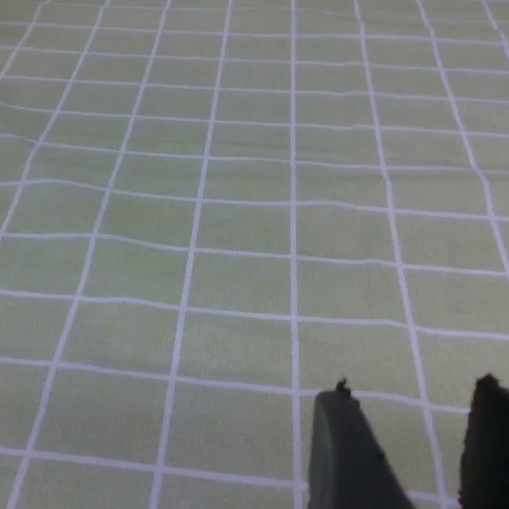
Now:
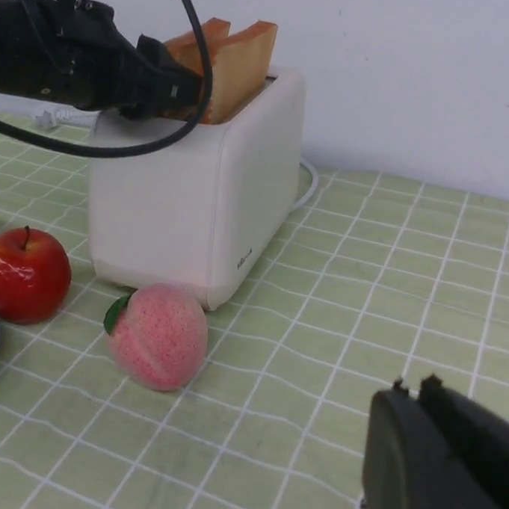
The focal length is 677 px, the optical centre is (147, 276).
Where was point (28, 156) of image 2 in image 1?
out of view
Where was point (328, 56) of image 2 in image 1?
out of view
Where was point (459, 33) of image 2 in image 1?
out of view
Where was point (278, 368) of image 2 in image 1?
[0, 92]
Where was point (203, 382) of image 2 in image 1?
out of view
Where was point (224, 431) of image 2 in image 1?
out of view
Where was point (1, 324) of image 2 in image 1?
out of view
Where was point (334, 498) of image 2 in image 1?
[79, 194]
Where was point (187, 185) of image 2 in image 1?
out of view
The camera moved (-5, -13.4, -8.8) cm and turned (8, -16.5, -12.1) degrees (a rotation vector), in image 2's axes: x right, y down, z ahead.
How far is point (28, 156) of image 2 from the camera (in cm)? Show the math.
Same point in image 1: out of view, so can't triangulate
Depth ≈ 91.8 cm
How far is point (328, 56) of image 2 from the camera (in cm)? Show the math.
Same point in image 1: out of view, so can't triangulate
Depth ≈ 78.0 cm
